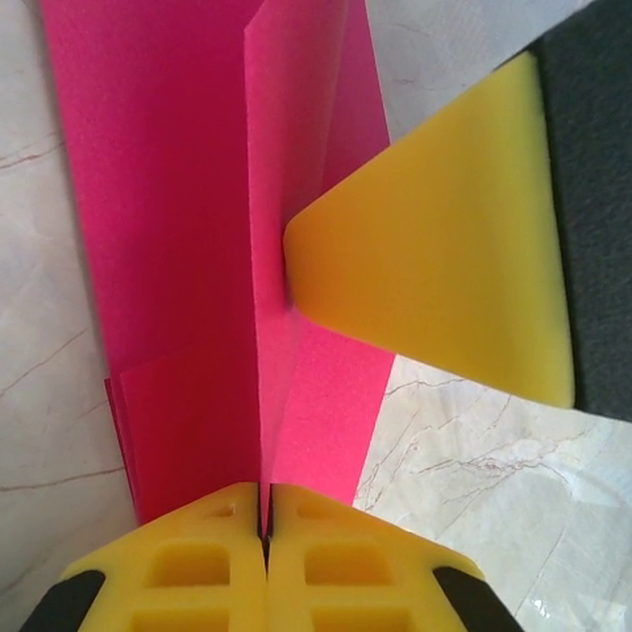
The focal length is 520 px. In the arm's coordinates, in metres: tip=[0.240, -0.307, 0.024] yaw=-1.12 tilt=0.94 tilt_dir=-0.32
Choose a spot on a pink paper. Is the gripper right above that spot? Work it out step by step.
Pink paper: at (178, 198)
Where the gripper would land: (239, 507)
Error right in the picture: about -0.018 m
Error up in the picture: about 0.057 m
Picture right, in the arm's axes = (cos(yaw), sin(yaw)) = (cos(-1.12), sin(-1.12)) = (0.436, -0.900)
Picture up, in the arm's axes = (-sin(yaw), cos(yaw)) = (0.900, 0.436)
Move = error right * picture right + error up * picture up = -0.018 * (0.436, -0.900) + 0.057 * (0.900, 0.436) = (0.043, 0.041) m
Goal = tip + move = (0.240, -0.307) + (0.043, 0.041) = (0.283, -0.266) m
Length of the move = sqrt(0.043^2 + 0.041^2) = 0.059 m
Lined up (within 0.02 m)? 0.059 >= 0.02, so no
